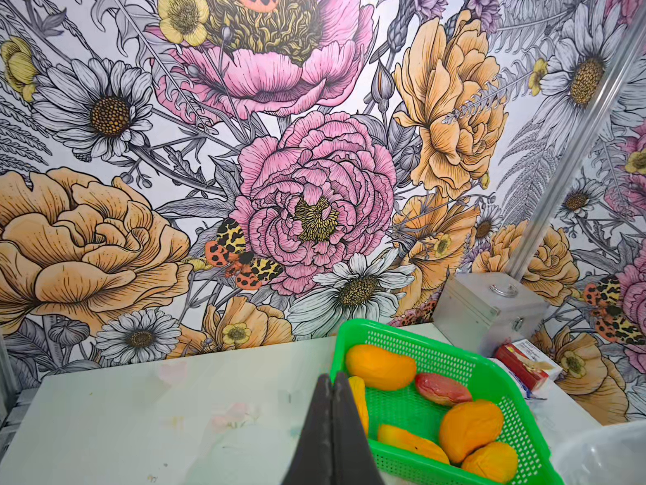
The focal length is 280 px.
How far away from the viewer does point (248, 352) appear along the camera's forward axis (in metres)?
0.62

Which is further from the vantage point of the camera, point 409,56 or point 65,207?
point 409,56

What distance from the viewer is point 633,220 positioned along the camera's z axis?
64.1cm

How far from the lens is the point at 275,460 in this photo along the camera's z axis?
458 mm

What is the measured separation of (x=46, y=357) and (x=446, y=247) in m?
0.84

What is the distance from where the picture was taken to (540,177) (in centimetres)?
75.5

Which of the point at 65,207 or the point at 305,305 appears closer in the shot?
the point at 65,207

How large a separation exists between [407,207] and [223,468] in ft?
1.81

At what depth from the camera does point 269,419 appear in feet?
1.68

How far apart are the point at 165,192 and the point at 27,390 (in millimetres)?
379

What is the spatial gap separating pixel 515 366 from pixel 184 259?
2.684 feet

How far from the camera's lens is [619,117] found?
25.98 inches

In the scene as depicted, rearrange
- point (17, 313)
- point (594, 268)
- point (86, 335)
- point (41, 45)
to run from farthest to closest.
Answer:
point (594, 268), point (86, 335), point (17, 313), point (41, 45)

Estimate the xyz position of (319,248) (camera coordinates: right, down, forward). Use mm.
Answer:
(-8, 10, 581)

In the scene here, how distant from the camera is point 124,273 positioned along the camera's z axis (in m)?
0.46

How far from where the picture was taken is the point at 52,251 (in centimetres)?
41.2

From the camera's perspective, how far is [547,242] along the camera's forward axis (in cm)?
81.2

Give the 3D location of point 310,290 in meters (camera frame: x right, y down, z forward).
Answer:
(-0.027, 0.099, 0.625)

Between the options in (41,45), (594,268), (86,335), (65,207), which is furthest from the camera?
(594,268)

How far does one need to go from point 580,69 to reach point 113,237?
1.03m

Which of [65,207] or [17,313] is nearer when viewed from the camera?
[65,207]

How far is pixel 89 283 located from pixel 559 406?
1014mm

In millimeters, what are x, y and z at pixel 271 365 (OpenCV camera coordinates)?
(-107, 243, 605)
